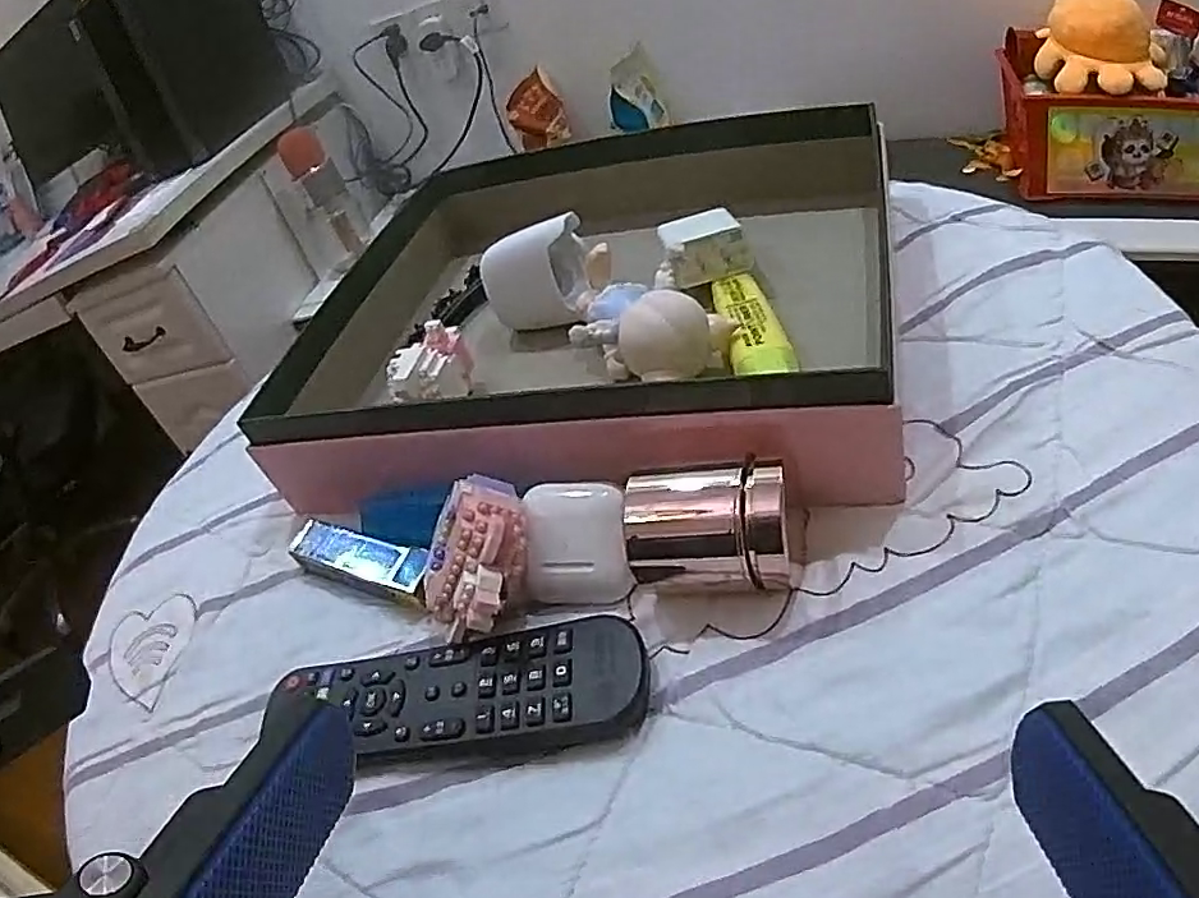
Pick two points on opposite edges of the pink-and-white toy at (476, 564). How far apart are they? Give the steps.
True size ≈ 5.5 cm
Opposite edges: (461, 637), (495, 481)
Size in the image = √((495 - 461)² + (637 - 481)²) = 160 px
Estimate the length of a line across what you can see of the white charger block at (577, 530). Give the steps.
True size ≈ 4.2 cm
Opposite edges: (576, 483), (580, 603)
Size in the image = √((580 - 576)² + (603 - 483)²) = 120 px
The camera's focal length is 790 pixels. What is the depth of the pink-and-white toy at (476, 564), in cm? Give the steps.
Depth = focal length × true size / size in the image = 790 × 5.5 / 160 = 27.2 cm
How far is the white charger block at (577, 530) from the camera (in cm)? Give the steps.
Depth = focal length × true size / size in the image = 790 × 4.2 / 120 = 27.6 cm
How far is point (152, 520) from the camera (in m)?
0.386
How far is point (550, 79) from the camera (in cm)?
119.9
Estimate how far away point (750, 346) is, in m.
0.322
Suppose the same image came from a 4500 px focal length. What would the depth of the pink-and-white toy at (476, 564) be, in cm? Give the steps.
Depth = focal length × true size / size in the image = 4500 × 5.5 / 160 = 154.7 cm
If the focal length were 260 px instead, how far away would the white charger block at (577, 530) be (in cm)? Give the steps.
Depth = focal length × true size / size in the image = 260 × 4.2 / 120 = 9.1 cm
